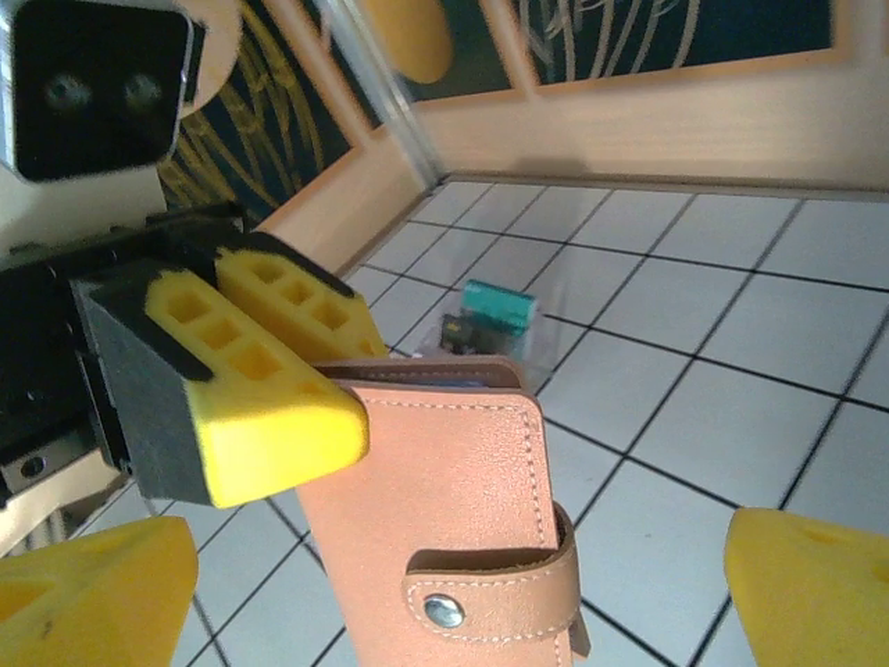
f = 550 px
[request] Which wording, closer to or farther from, turns 'the snap strap @ (486, 577) is ___ the lens than the teal card @ (497, 300)' into a correct statement?
[reply] closer to
[request] If you scatter-plot the objects' pixel coordinates on matplotlib's default y-up axes without inverting them, which of the teal card @ (497, 300) or the snap strap @ (486, 577) is plotted lower?
[reply] the teal card
